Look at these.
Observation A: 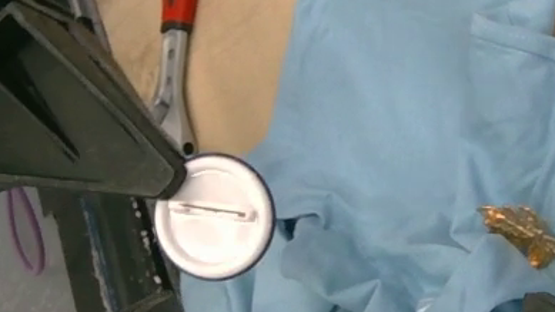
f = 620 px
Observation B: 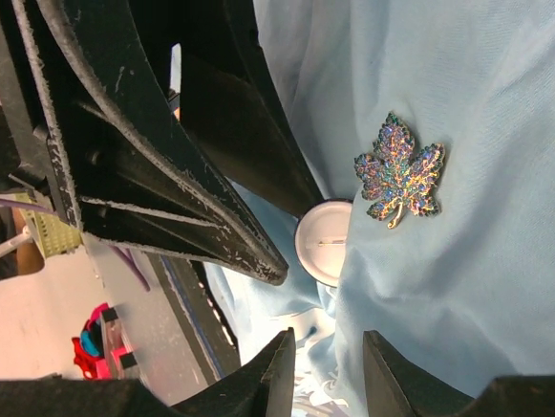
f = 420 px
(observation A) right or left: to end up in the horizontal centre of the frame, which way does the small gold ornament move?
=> Left
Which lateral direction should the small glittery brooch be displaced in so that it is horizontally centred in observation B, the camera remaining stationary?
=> Left
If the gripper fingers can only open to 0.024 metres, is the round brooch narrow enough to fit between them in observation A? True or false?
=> False
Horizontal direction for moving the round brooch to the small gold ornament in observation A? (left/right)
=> Right
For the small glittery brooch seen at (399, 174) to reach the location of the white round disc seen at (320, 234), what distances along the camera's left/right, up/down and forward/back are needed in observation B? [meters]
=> Left 0.030 metres, down 0.022 metres, forward 0.027 metres
